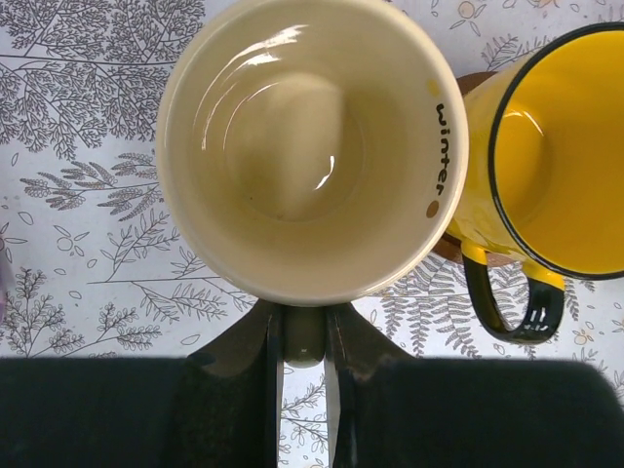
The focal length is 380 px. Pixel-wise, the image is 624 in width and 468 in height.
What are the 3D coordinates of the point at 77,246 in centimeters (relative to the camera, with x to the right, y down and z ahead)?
(-13.2, 0.4, 20.9)

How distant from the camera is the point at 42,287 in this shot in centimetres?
21.0

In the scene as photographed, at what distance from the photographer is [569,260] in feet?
0.480

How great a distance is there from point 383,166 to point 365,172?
0.43 inches

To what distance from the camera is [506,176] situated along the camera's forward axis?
8.18 inches

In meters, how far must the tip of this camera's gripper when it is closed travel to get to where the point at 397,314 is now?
0.099

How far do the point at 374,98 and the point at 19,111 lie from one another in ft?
0.631

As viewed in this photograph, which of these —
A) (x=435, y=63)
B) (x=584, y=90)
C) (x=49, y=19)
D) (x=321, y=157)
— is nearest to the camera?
(x=435, y=63)

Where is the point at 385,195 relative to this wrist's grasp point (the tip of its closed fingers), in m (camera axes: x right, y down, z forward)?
(0.028, -0.033, -0.020)

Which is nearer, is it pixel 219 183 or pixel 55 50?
pixel 219 183

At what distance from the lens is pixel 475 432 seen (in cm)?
3.0

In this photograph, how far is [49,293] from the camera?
0.210 m

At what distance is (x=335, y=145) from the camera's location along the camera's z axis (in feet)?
0.460

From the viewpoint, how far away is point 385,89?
0.119 metres

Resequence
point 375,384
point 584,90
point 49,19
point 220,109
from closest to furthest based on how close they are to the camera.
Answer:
point 375,384, point 220,109, point 584,90, point 49,19

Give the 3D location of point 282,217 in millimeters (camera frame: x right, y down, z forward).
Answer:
(-12, -8, 147)

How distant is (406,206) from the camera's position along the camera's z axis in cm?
11.7

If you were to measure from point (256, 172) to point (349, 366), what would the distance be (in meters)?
0.090

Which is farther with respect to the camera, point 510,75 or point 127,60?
point 127,60

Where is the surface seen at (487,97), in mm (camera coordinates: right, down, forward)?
(65, -53, 140)

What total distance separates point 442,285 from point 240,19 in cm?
18.4

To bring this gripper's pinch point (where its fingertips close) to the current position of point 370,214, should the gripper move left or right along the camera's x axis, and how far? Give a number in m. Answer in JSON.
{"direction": "right", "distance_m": 0.023}

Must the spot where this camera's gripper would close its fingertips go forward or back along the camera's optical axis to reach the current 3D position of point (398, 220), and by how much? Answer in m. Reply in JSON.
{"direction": "back", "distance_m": 0.032}

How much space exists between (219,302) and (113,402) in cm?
19.2

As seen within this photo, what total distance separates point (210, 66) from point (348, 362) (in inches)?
3.31

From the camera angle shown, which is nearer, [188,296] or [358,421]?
[358,421]

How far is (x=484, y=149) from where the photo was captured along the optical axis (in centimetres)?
13.0
